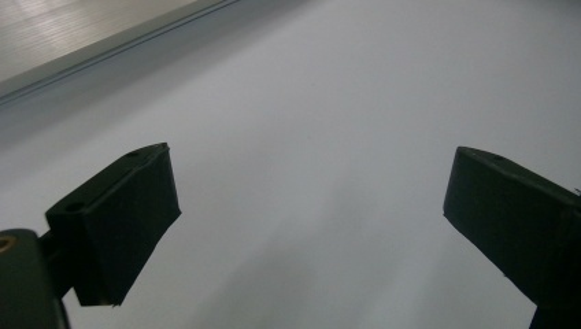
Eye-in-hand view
What's the camera's distance to the spot at pixel (484, 261)?
Answer: 14.6 centimetres.
When you look at this photo, can you tell me which of the two, the spot at pixel (317, 315) or the spot at pixel (107, 221), is positioned farther away from the camera that took it?
Answer: The spot at pixel (317, 315).
how far away is the spot at pixel (59, 255) from the camera in this shot
Answer: 6.1 centimetres.
In three-dimensional space, how far apart are the spot at pixel (59, 255) and the spot at pixel (274, 272)?
Answer: 9.4 centimetres.
How far would I have to move to get from the spot at pixel (196, 222) to the spot at pixel (317, 315) in a straight line?
Answer: 7.4 centimetres.
Could you estimate how far the spot at pixel (196, 222) is from the camera?
Answer: 15.3 centimetres.
